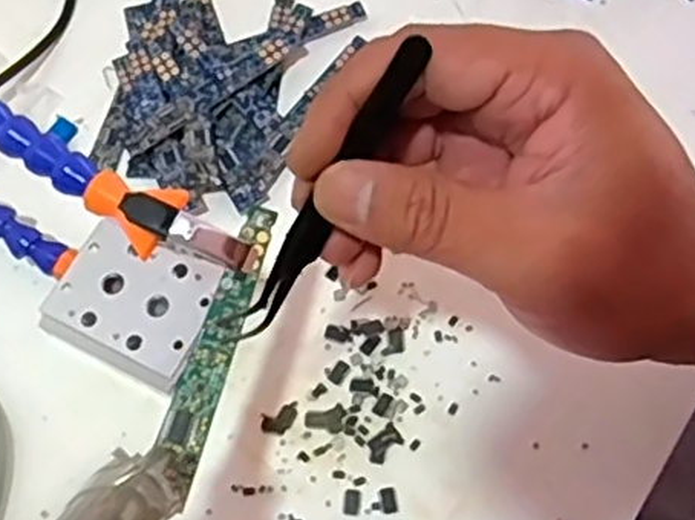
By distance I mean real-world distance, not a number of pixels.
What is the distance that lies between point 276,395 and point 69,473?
91 millimetres

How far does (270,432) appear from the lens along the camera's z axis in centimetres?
36.3

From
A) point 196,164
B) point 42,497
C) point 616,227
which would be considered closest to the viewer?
point 616,227

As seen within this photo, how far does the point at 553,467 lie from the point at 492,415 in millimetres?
32

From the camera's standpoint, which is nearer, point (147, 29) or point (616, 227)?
point (616, 227)

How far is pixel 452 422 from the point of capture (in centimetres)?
36.1

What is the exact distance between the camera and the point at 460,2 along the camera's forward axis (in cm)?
44.2

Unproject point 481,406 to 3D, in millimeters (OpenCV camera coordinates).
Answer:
(57, 62, 363)

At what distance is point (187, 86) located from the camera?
415 millimetres

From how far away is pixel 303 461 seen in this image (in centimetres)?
35.8

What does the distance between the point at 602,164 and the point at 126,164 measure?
259 millimetres

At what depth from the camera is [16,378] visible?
37.6cm

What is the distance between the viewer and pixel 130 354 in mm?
357

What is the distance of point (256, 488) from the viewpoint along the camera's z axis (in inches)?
13.91

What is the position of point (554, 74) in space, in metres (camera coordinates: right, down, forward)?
(0.054, -0.049, 0.226)

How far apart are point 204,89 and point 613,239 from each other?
0.819 ft

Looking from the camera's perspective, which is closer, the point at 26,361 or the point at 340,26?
the point at 26,361

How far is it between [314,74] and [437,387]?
17.1 centimetres

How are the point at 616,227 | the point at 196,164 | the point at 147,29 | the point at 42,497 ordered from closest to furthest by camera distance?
1. the point at 616,227
2. the point at 42,497
3. the point at 196,164
4. the point at 147,29

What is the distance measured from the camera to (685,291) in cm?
23.0

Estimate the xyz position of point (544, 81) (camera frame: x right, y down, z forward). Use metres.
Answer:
(0.051, -0.047, 0.225)

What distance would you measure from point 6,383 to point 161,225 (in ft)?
0.47

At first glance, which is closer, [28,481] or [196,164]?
[28,481]
